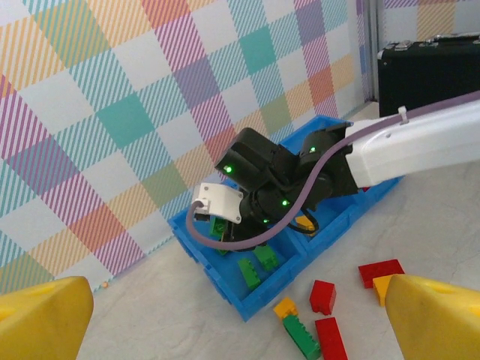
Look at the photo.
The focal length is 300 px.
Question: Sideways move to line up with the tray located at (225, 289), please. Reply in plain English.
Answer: Seen from the wrist camera, the tray located at (225, 289) is offset from the fingertips by 17mm left.

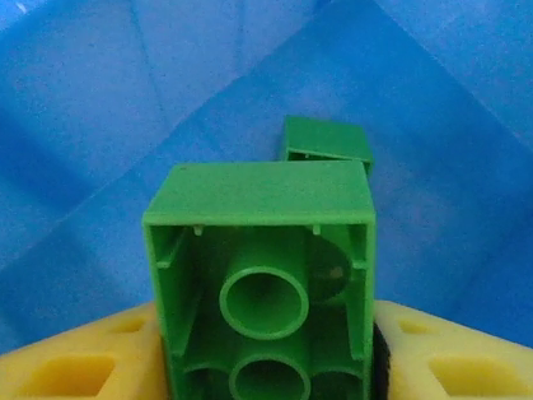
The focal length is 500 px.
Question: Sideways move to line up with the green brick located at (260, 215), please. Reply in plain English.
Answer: Seen from the wrist camera, the green brick is offset from the fingertips by 2mm left.

